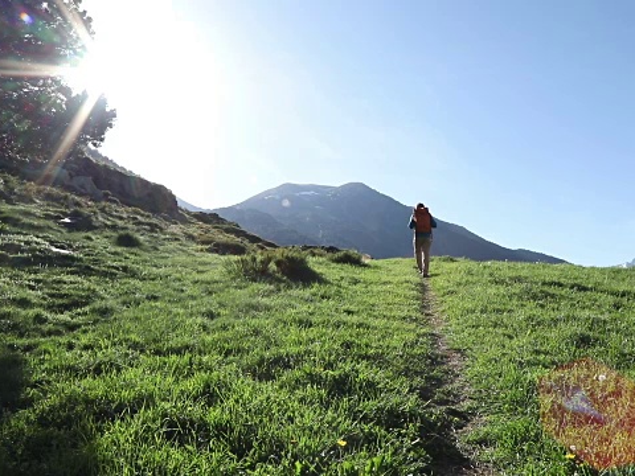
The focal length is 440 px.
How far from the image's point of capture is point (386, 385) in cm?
654

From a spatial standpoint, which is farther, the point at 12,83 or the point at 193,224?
the point at 193,224

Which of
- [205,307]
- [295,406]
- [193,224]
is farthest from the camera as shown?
[193,224]

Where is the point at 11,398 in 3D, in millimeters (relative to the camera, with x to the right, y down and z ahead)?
(-3760, 1983, 5658)

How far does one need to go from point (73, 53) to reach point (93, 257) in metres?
11.0

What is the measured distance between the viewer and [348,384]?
253 inches

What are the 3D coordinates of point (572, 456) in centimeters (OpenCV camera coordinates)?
(271, 232, 454)

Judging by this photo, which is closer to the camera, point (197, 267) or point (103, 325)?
point (103, 325)

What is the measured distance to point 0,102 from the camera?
19706 millimetres

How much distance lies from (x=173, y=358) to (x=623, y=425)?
20.6 feet

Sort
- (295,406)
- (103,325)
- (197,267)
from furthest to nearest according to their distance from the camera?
(197,267), (103,325), (295,406)

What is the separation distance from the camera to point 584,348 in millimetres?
8151

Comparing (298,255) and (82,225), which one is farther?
(82,225)

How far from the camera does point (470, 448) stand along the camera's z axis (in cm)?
525

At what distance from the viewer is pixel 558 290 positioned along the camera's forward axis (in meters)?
14.6

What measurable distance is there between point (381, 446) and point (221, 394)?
2.17 meters

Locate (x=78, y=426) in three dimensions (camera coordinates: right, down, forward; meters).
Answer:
(-2.54, 2.02, 4.87)

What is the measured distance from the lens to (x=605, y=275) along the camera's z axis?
18143 millimetres

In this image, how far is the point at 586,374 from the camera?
672cm

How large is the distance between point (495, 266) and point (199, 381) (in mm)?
18211

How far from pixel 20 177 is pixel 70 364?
32480 mm

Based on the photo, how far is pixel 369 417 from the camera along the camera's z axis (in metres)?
5.59

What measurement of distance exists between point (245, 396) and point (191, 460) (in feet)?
4.42
